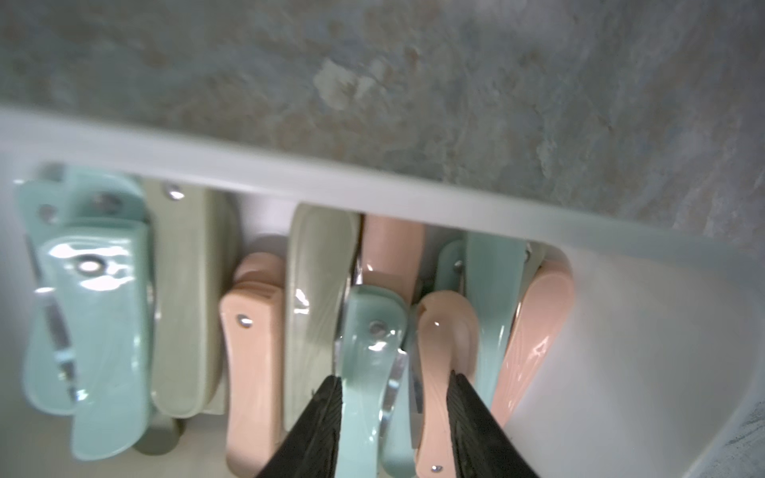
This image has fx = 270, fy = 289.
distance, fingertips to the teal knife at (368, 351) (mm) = 17
